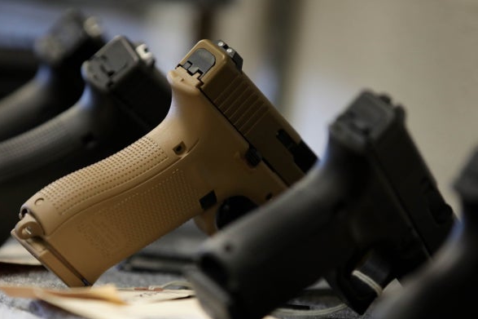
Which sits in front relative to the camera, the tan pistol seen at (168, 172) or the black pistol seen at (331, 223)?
Closer: the black pistol
